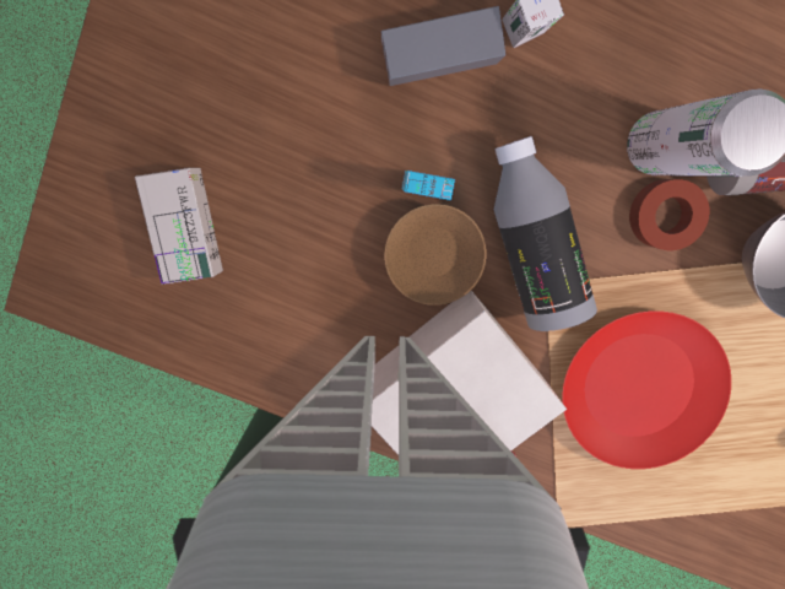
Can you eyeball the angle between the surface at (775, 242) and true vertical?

~90 degrees

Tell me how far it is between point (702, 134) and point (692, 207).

~13 cm

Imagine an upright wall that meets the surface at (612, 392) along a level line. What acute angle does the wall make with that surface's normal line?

~0 degrees

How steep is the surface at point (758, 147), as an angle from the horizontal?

~0 degrees

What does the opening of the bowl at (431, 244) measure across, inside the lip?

~8 cm

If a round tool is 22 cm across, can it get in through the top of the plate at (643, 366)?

no

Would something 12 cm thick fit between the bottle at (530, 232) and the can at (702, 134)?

no

